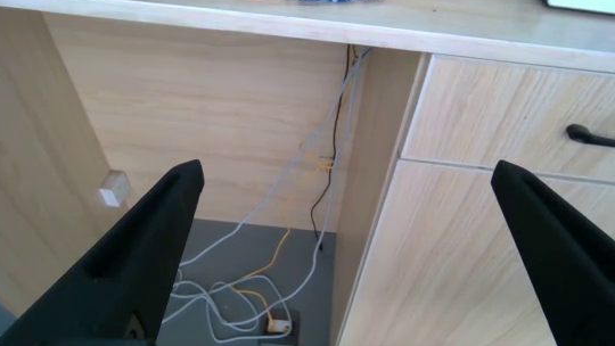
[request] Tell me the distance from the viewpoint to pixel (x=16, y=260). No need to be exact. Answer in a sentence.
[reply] Pixel (x=16, y=260) sits about 91 cm away.
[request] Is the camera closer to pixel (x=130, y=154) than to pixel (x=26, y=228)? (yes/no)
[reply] no
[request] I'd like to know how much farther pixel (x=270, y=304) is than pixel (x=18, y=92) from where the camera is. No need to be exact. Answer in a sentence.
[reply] That's about 28 cm.
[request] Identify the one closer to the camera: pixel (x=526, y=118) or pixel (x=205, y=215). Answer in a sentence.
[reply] Pixel (x=526, y=118) is in front.
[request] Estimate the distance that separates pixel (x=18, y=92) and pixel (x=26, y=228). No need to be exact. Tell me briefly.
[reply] roughly 32 cm
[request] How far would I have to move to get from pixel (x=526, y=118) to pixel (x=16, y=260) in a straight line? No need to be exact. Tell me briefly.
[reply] roughly 108 cm
